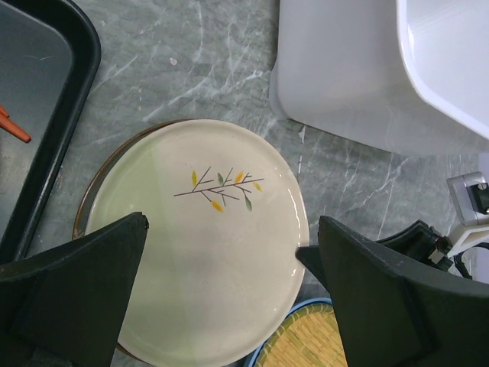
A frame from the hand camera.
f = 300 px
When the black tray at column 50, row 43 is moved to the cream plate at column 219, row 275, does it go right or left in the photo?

right

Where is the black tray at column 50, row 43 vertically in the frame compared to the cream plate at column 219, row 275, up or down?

up

